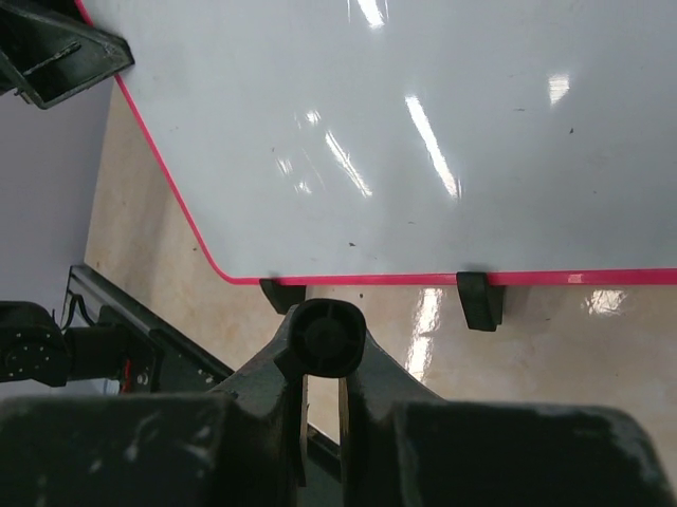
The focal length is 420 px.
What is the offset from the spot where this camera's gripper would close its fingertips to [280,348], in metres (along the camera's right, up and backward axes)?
(-0.010, -0.002, 0.048)

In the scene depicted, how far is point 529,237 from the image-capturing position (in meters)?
0.16

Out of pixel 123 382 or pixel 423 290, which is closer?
pixel 423 290

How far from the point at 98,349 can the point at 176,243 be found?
6.03 inches

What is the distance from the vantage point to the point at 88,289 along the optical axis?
640 mm

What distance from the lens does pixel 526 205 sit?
159 mm

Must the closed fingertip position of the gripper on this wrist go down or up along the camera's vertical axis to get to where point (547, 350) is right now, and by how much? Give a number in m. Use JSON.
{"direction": "down", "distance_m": 0.023}

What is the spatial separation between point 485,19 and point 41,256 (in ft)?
2.58

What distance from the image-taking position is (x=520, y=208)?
161 mm

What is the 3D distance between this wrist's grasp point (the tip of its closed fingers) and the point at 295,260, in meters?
0.12

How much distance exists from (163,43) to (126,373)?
0.39 metres

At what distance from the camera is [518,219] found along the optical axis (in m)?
0.16

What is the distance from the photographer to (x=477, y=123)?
0.15m

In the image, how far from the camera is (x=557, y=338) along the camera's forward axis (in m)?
0.19

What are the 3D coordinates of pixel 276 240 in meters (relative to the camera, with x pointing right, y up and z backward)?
(-0.040, 0.011, -0.266)

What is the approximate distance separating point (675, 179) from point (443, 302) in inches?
4.86

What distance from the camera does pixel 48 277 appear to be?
0.70 metres

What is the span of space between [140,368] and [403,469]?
1.637 feet

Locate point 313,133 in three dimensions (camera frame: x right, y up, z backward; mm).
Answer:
(-12, 61, -205)

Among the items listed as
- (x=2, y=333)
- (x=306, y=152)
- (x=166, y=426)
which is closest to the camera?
(x=166, y=426)

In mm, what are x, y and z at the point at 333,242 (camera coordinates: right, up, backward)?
(-3, 8, -236)

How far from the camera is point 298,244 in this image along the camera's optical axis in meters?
0.26

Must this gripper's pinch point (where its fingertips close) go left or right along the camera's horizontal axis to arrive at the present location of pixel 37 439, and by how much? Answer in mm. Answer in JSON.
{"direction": "left", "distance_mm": 20}

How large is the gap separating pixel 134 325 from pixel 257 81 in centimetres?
39.0

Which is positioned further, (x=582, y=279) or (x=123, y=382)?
(x=123, y=382)

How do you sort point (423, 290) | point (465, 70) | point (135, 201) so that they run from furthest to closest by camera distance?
point (135, 201)
point (423, 290)
point (465, 70)

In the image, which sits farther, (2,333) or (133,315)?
(133,315)
